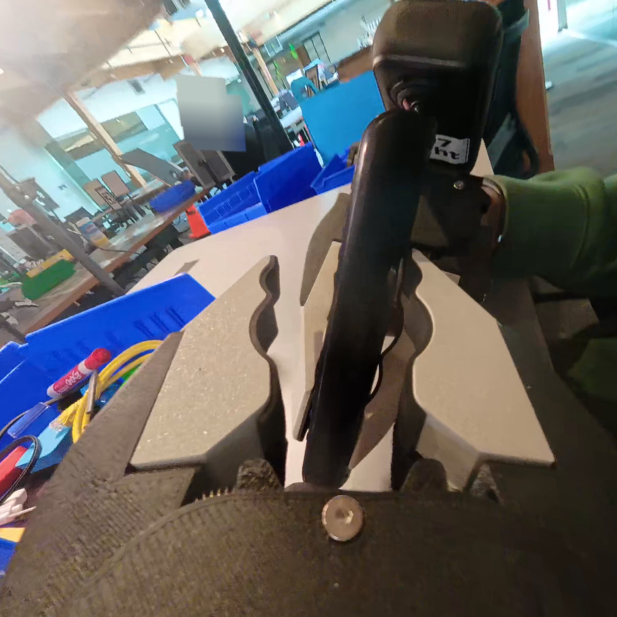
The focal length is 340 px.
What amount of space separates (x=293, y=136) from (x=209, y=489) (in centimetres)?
426.7

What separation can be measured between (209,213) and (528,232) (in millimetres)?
775

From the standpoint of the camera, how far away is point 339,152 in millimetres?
868

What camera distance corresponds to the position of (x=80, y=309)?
6.092 ft

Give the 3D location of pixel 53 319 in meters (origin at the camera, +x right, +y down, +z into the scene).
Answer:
(-1.190, 0.038, 1.738)

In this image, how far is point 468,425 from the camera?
6.5 cm

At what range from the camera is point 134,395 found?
7.9 cm

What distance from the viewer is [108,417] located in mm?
75

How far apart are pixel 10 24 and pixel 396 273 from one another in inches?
269.85

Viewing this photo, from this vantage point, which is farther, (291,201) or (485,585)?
(291,201)

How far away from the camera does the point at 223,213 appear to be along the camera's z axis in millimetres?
899

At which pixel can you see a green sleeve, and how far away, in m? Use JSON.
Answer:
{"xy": [583, 228], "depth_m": 0.226}

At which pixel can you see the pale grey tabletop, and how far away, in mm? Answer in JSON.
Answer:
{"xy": [258, 233], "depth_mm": 669}

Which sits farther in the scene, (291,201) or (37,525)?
(291,201)

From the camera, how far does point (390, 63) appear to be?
112 millimetres

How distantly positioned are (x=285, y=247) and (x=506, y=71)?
1.056 metres

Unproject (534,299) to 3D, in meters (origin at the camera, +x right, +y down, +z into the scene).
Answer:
(0.183, -0.008, 0.251)

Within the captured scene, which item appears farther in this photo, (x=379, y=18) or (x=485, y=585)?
(x=379, y=18)

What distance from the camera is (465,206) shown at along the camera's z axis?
0.546 feet
